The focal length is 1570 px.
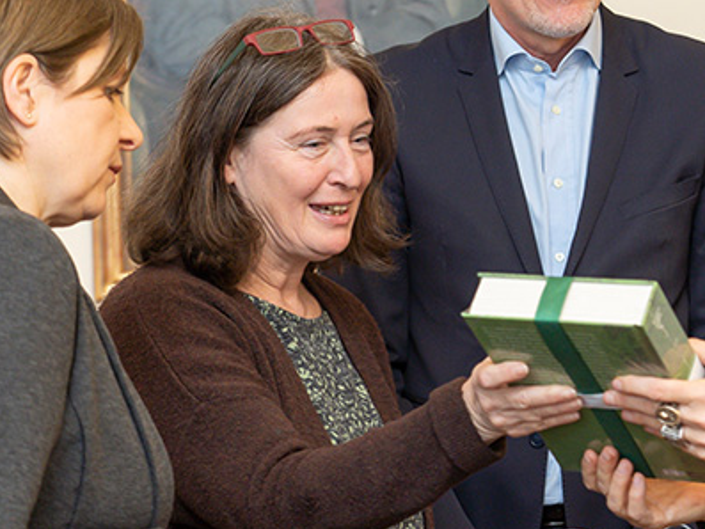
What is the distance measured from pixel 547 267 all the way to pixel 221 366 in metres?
0.98

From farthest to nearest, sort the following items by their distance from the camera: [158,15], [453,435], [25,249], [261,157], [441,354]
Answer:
[158,15] > [441,354] > [261,157] > [453,435] > [25,249]

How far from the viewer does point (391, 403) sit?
2.35m

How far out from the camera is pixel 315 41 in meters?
2.31

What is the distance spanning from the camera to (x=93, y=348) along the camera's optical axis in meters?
1.67

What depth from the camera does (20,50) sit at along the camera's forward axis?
1731 mm

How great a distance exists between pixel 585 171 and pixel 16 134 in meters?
1.42

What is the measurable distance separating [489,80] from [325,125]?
2.48 ft

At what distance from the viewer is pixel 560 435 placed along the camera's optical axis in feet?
6.24

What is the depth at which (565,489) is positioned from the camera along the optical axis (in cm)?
277

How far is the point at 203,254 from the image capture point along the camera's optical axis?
2187 millimetres

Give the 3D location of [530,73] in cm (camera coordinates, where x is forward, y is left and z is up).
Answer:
(297, -34, 37)

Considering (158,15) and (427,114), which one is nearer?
(427,114)

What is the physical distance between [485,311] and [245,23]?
0.85 m

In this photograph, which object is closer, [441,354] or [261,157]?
[261,157]

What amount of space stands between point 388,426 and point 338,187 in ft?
1.48

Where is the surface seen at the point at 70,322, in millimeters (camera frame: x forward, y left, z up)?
(1566, 272, -55)

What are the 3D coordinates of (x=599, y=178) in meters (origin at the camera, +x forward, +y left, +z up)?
(2.82, -0.45, 0.16)

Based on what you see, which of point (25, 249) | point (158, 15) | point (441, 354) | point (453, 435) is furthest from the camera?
point (158, 15)

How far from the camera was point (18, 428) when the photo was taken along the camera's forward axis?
4.85ft

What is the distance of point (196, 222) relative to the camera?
7.23 feet

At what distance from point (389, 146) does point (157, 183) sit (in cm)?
40

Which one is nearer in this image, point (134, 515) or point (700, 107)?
point (134, 515)
